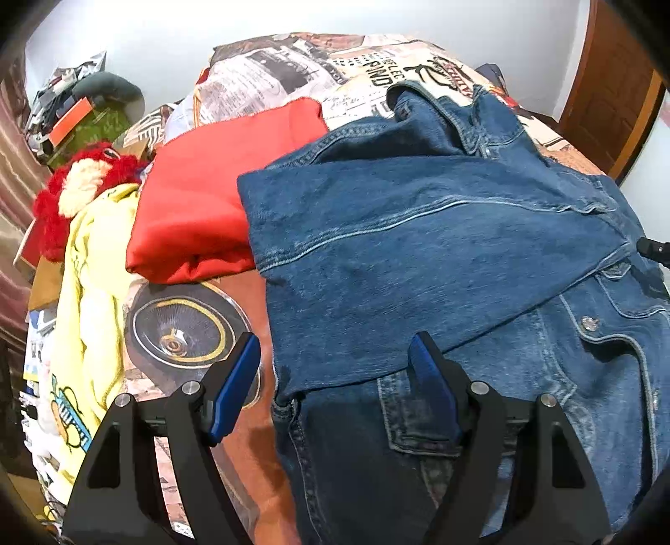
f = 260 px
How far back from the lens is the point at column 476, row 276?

About 14.0 centimeters from the camera.

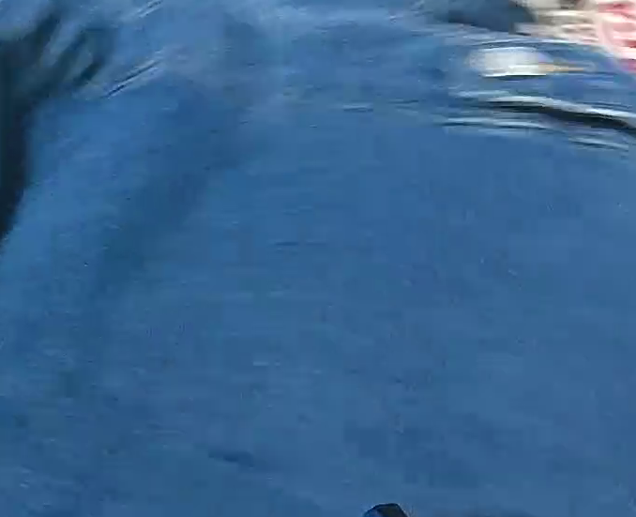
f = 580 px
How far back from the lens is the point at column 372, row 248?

About 15.5 centimeters from the camera.

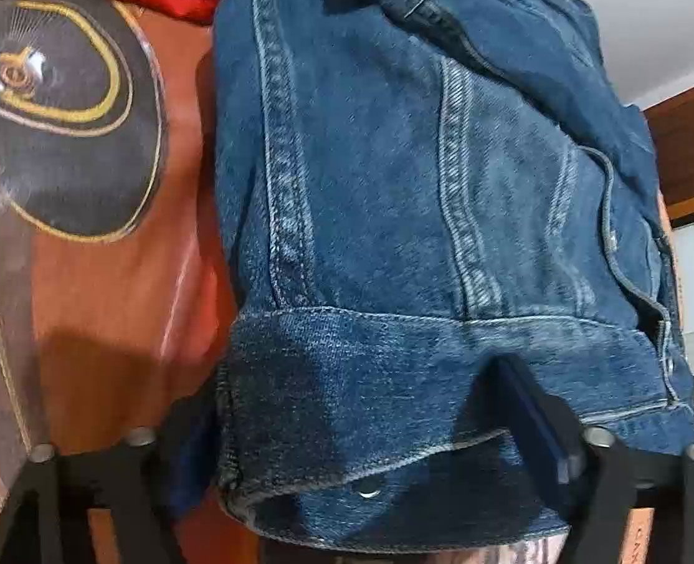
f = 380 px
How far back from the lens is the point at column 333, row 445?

About 8.1 centimeters from the camera.

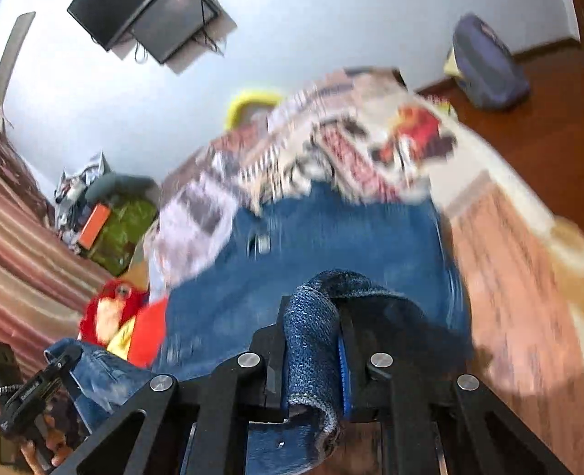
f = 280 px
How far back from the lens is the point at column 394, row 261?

About 27.9 centimeters from the camera.

